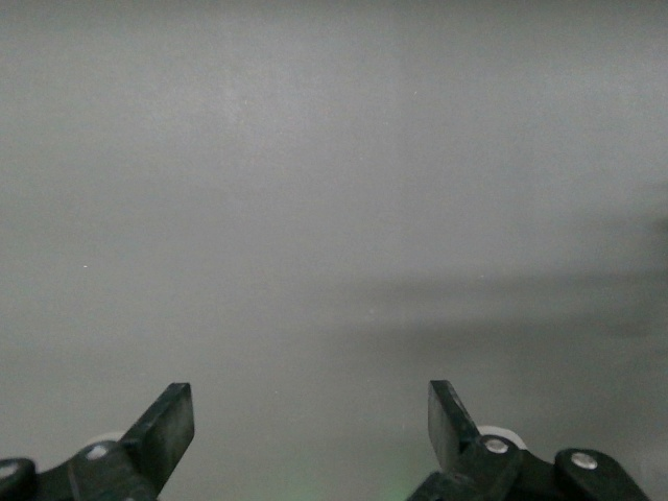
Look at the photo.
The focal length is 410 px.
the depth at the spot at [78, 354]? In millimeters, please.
581 mm.
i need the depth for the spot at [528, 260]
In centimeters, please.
54.9 cm.
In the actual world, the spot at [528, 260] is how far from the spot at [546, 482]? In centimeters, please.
50.0 cm.
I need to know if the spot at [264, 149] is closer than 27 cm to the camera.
No.
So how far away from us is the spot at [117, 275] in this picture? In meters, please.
0.559 m.
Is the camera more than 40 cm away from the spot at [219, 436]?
Yes.
